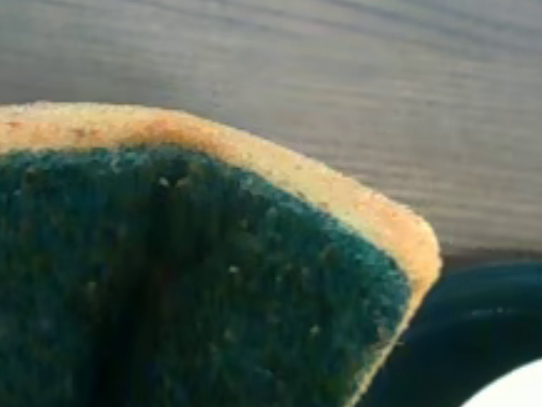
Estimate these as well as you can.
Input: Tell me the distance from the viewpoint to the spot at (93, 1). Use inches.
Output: Roughly 15 inches from the viewpoint.
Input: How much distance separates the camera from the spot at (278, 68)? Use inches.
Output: Estimated at 16 inches.
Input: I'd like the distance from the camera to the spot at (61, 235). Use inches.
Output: 3 inches, roughly.
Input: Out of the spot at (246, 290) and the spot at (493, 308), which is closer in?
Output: It's the spot at (246, 290).
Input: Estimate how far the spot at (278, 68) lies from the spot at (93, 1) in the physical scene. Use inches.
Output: Straight line: 4 inches.
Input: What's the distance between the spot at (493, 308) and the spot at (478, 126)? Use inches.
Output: Approximately 4 inches.
